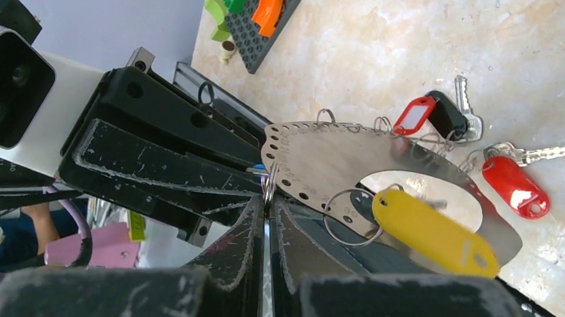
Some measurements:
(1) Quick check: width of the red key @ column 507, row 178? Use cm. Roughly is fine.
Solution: 2
